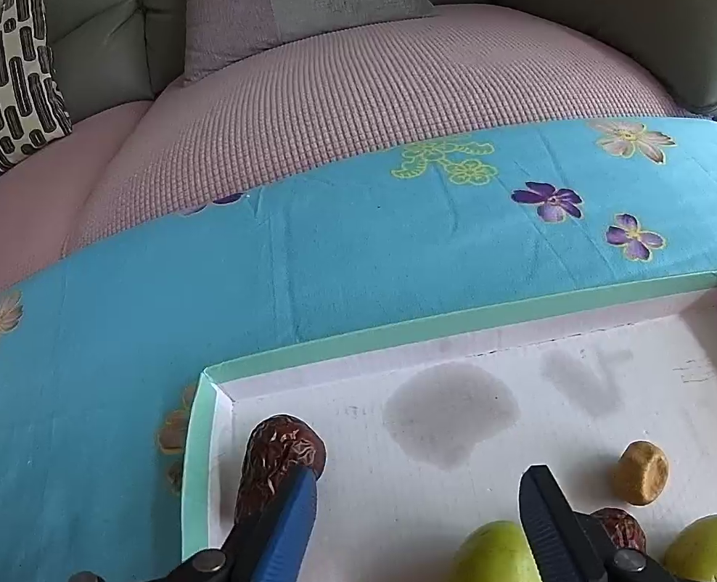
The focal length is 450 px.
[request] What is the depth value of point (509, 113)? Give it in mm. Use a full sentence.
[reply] The distance between the lens and point (509, 113) is 399 mm.
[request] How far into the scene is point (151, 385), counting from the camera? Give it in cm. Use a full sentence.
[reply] The camera sees point (151, 385) at a depth of 24.9 cm.
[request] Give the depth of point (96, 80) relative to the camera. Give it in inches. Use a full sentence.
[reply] From the lens, point (96, 80) is about 29.5 in away.
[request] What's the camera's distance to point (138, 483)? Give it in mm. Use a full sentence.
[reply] The distance from the camera to point (138, 483) is 206 mm.
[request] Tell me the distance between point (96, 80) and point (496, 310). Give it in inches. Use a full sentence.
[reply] In the real scene, point (96, 80) and point (496, 310) are separated by 37.6 in, point to point.
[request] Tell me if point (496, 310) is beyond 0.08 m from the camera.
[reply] yes
